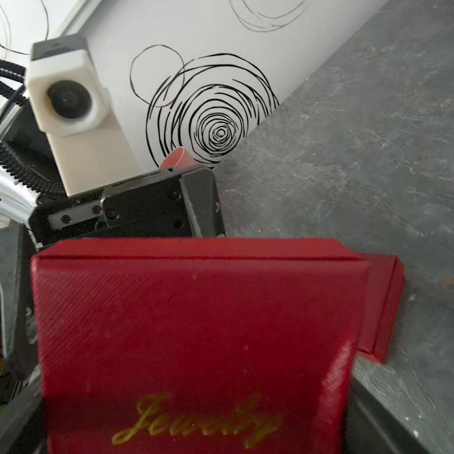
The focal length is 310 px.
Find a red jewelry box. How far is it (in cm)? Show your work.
Location: (199, 339)
Opposite edges: (40, 363), (351, 363)
Apparent size = 351 − 40 = 311 px
Real size ≈ 7.5 cm
Distance from the camera = focal length × real size ÷ apparent size = 310 × 7.5 ÷ 311 = 7.5 cm
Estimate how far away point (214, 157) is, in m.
0.778
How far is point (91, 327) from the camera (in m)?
0.074
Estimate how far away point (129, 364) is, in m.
0.075
